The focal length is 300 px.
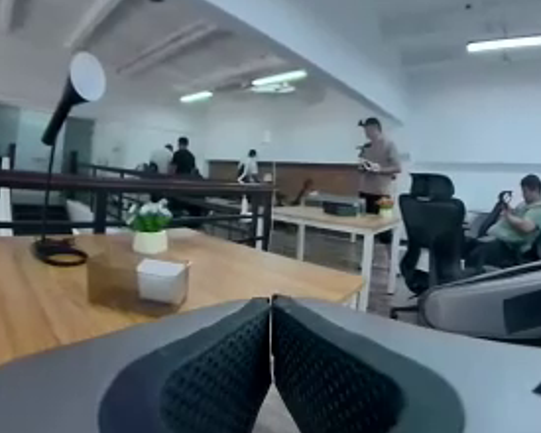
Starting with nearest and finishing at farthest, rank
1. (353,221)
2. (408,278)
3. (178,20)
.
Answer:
(408,278) → (353,221) → (178,20)

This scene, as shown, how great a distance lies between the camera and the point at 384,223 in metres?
2.502

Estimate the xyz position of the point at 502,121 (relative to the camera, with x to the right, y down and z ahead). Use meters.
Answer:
(3.639, -1.321, 3.828)

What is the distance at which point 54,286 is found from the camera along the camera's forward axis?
26.29 inches

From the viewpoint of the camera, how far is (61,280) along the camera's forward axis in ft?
2.323

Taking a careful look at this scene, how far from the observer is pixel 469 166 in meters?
4.248

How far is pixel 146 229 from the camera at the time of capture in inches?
41.88

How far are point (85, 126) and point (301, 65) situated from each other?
16.421ft

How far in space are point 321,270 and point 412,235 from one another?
1320 millimetres

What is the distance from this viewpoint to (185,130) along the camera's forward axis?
20.226 ft

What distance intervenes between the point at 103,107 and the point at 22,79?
1722 mm

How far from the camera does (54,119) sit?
0.804m

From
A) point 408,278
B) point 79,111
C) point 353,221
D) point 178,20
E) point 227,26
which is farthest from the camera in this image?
point 79,111

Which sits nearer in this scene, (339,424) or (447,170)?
(339,424)

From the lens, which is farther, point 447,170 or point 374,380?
point 447,170

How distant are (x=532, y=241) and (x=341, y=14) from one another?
10.029 feet

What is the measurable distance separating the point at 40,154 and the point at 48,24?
254.1 cm

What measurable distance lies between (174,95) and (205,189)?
514.4cm

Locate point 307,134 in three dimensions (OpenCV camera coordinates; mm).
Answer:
(724, -1541, 5520)

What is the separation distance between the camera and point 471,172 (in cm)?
423.5

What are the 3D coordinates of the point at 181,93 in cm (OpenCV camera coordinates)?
(-207.8, -281.0, 635.7)

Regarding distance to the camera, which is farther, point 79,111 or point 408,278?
point 79,111

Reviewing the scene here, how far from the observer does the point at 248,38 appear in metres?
2.064
